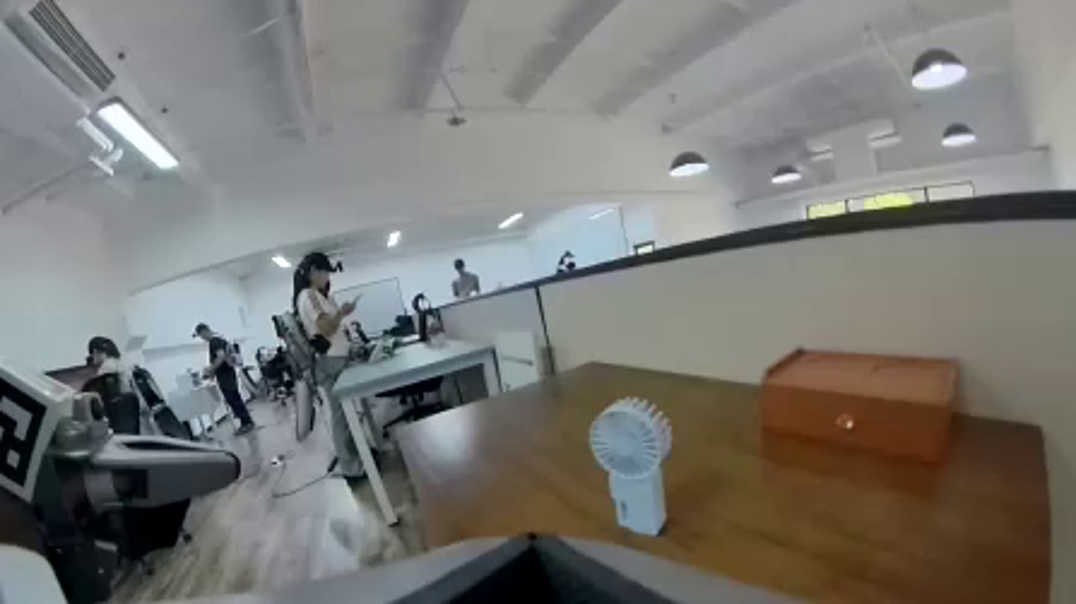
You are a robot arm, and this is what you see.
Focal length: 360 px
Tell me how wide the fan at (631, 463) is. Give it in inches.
Somewhere near 2.3 inches.

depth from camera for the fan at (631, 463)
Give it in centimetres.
Estimated at 31.7 centimetres.

